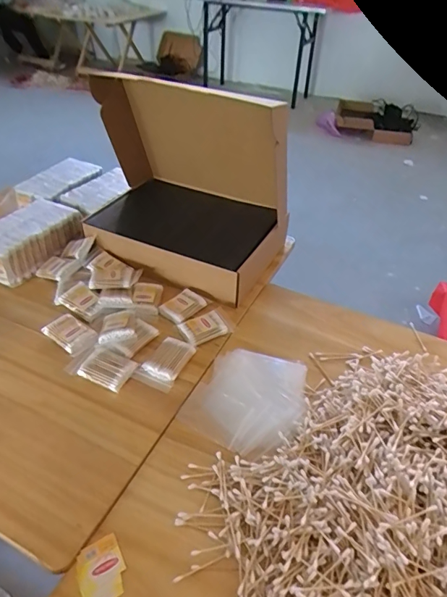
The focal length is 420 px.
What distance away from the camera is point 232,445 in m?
0.569

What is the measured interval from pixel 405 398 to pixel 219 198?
1.891 feet

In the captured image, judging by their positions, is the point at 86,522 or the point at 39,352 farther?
the point at 39,352

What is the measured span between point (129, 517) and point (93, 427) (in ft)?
0.450

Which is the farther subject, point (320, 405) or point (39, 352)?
point (39, 352)

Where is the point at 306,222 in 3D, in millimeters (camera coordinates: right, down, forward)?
(373, -343, 1896)

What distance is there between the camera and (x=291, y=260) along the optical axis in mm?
1800

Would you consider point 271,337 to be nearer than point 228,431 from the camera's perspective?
No

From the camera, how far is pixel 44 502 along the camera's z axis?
20.10 inches

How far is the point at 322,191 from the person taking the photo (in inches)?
89.41

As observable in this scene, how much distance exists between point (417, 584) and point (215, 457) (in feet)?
0.840

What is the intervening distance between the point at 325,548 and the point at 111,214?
0.696 m

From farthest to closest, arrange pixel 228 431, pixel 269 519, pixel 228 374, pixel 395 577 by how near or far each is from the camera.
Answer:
pixel 228 374, pixel 228 431, pixel 269 519, pixel 395 577

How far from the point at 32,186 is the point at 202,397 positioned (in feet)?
2.240

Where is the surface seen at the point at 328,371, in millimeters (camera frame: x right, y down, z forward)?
(169, 117, 678)

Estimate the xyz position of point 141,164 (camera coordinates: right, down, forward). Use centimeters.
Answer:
(-19.0, -31.1, 97.6)

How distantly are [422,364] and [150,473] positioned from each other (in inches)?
16.00

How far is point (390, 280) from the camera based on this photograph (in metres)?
1.650

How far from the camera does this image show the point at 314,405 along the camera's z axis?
595mm

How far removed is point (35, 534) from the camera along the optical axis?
1.573ft

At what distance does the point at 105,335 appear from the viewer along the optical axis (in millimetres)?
675

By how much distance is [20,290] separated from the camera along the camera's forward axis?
800mm

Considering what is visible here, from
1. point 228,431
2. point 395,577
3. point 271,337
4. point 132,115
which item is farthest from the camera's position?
point 132,115
